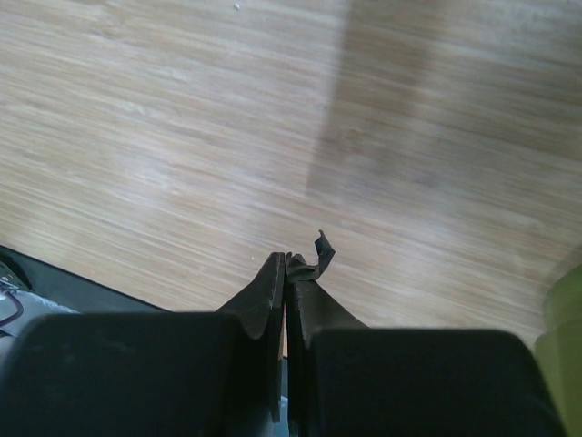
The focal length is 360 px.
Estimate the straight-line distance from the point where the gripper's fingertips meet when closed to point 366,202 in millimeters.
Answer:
46

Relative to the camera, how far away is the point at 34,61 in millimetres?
167

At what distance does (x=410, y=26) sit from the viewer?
10.5 centimetres

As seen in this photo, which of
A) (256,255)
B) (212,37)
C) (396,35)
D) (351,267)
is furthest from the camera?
(256,255)

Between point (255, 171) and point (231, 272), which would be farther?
point (231, 272)

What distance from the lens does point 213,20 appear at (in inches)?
4.88

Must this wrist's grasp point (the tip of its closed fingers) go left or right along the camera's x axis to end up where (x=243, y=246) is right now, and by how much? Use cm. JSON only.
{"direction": "left", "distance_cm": 2.8}

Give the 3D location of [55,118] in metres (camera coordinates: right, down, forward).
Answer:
(-0.129, -0.054, 0.193)

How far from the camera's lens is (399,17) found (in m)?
0.104

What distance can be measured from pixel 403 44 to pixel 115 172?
0.174 metres

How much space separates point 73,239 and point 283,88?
262 mm

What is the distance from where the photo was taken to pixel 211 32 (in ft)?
0.418

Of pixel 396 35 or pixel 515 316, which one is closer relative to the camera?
pixel 396 35

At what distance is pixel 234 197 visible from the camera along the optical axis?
7.47 inches

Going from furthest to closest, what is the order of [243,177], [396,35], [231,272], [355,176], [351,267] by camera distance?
[231,272]
[351,267]
[243,177]
[355,176]
[396,35]

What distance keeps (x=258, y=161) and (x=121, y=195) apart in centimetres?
11.3

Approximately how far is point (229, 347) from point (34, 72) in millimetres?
199

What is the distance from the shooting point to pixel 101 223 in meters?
0.266

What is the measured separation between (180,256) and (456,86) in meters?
0.211

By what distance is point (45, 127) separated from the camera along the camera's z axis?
202 millimetres

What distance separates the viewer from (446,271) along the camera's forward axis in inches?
6.93

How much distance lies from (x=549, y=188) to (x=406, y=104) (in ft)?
0.199

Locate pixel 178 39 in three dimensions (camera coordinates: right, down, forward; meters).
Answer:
(-0.043, -0.068, 0.134)

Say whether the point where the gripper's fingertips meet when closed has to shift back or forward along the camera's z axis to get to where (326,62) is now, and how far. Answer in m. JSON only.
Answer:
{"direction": "back", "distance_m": 0.028}

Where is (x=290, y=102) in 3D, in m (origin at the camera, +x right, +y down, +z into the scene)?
(-0.001, -0.045, 0.137)

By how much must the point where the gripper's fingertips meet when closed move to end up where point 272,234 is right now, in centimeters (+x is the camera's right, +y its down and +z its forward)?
(-0.9, -0.9, 5.3)
